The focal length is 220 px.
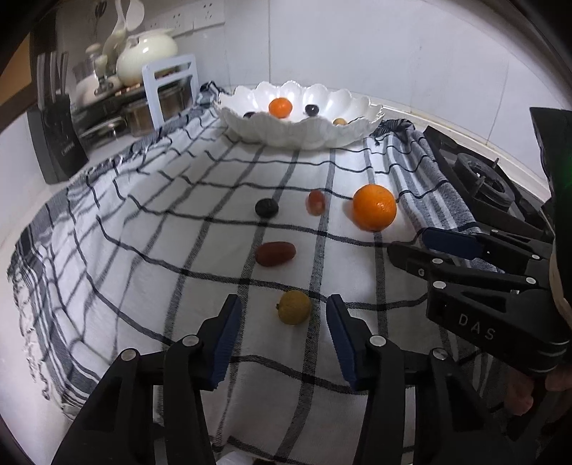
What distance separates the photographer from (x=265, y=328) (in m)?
0.141

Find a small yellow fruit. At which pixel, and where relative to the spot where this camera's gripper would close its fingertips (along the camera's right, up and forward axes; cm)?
(294, 308), offset (0.7, -0.7, 0.4)

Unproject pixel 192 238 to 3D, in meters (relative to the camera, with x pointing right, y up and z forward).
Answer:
(-0.084, 0.004, 0.193)

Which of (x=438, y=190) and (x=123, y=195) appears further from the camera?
(x=123, y=195)

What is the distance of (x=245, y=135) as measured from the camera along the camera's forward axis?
0.278m

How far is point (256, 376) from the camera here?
0.119m

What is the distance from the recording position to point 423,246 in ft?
0.558

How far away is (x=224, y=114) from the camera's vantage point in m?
0.256

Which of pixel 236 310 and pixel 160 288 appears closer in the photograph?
pixel 236 310

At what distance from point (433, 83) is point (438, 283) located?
0.514 m

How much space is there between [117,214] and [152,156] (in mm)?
145

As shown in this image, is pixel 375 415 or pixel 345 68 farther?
pixel 345 68

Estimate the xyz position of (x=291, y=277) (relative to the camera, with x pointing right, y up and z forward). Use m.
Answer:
(0.006, -0.027, 0.168)

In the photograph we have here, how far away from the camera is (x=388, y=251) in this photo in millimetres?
151

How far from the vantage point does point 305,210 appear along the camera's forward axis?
21.7 centimetres

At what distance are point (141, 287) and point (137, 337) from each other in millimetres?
44

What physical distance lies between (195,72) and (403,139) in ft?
1.627

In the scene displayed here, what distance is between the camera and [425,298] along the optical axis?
5.90 inches

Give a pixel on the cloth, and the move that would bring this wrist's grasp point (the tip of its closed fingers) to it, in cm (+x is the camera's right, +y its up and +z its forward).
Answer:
(179,250), offset (-9.4, 2.7, 5.3)
